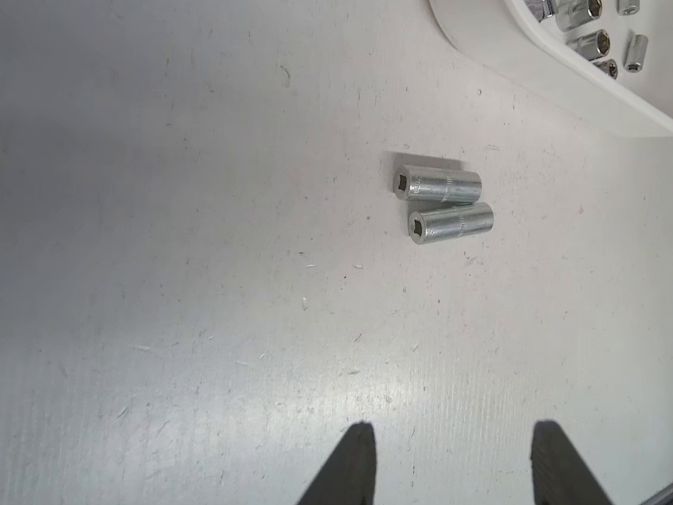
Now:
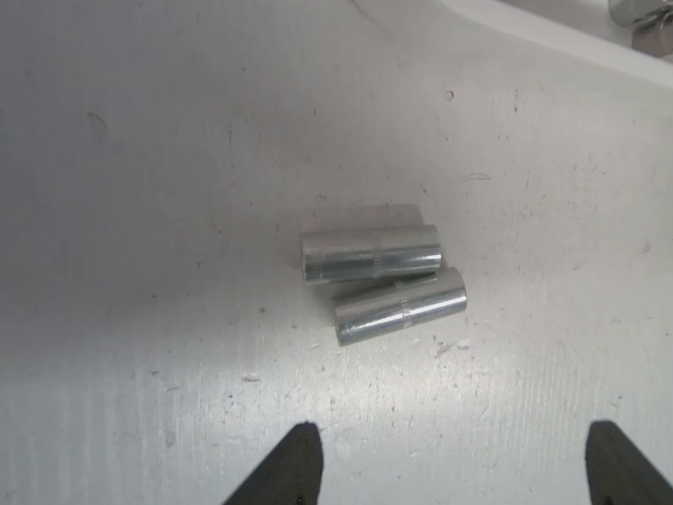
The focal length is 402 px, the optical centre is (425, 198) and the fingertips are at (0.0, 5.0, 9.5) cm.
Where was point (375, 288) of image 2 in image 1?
[440, 208]
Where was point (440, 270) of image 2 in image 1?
[476, 202]
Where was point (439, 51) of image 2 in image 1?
[479, 63]
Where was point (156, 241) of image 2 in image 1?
[310, 160]
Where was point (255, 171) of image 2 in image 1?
[371, 122]
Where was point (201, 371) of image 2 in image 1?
[329, 256]
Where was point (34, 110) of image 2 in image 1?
[250, 59]
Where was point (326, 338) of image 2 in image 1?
[404, 243]
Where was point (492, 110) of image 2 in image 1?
[501, 105]
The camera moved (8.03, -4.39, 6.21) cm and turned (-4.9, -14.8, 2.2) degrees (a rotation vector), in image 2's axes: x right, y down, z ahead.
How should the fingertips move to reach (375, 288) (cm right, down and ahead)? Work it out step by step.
In image 1: (440, 208)
Lens distortion: small
Corrected for the turn = (440, 208) rotated by (4.9, 14.8, -2.2) degrees = (547, 170)
Disparity in x = 547 − 375 = 172 px
Pixels from centre = 547 − 425 = 122 px
Depth = (focal length × move right − pixels from centre × move ahead) / disparity = (402 × 8.03 − 122 × 6.21) / 172 = (3228.06 − 757.62) / 172 = 2470.44 / 172 = 14.4 cm
Right of the camera ≈ -1.8 cm
Down from the camera ≈ 3.0 cm
Offset = (right, down, depth) − fingertips = (-1.8, 3.0, 14.4) − (0.0, 5.0, 9.5) = (-1.8, -2.0, 4.9) cm
Between the fingers? no
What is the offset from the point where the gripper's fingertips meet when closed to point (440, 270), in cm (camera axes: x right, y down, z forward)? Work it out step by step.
In image 1: (476, 202)
Lens distortion: small
Corrected for the turn = (476, 202) rotated by (4.9, 14.8, -2.2) degrees = (587, 162)
Disparity in x = 587 − 440 = 147 px
Pixels from centre = 587 − 425 = 162 px
Depth = (focal length × move right − pixels from centre × move ahead) / disparity = (402 × 8.03 − 162 × 6.21) / 147 = (3228.06 − 1006.02) / 147 = 2222.04 / 147 = 15.1 cm
Right of the camera ≈ 0.5 cm
Down from the camera ≈ 2.5 cm
Offset = (right, down, depth) − fingertips = (0.5, 2.5, 15.1) − (0.0, 5.0, 9.5) = (0.5, -2.5, 5.6) cm
Between the fingers? no
